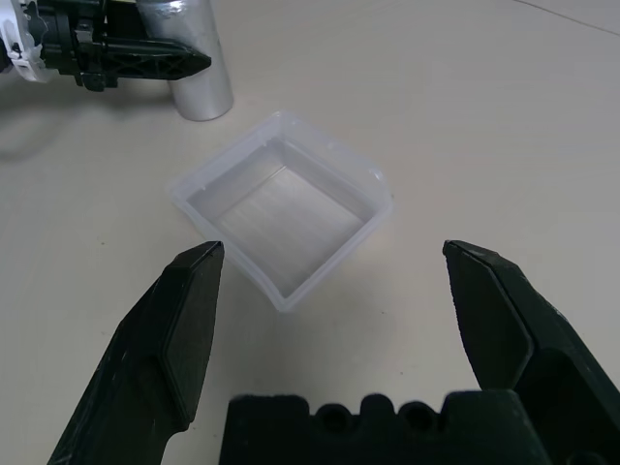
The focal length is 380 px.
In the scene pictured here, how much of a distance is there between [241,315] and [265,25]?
36.0 centimetres

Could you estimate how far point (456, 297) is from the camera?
4.50 inches

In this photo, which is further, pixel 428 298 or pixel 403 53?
pixel 403 53

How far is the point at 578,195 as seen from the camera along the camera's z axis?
26.1 centimetres

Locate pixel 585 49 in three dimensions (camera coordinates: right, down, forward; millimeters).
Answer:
(266, -173, 358)

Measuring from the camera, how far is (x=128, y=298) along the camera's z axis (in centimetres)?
24.3

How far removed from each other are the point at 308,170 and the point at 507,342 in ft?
0.732

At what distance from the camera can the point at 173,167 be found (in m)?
0.315

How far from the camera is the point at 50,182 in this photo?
1.041 feet

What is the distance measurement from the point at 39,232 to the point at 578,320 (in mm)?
362

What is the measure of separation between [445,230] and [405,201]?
0.112ft

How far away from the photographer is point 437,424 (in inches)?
2.43

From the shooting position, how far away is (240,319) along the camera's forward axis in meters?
0.229

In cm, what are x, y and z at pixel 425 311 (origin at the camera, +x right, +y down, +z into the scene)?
(7.0, 4.5, 22.0)

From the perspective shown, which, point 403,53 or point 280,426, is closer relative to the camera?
point 280,426

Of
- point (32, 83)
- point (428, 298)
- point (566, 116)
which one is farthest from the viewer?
point (32, 83)

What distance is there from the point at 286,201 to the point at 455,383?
0.158 metres

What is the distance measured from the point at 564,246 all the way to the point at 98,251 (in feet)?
1.018

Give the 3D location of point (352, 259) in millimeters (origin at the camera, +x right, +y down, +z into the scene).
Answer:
(31, 17, 245)

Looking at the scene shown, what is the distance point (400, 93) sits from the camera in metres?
0.345

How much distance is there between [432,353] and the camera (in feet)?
0.677

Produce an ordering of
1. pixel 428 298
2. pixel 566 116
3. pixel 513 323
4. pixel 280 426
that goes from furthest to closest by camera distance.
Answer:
pixel 566 116, pixel 428 298, pixel 513 323, pixel 280 426

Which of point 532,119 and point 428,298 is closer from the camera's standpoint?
point 428,298
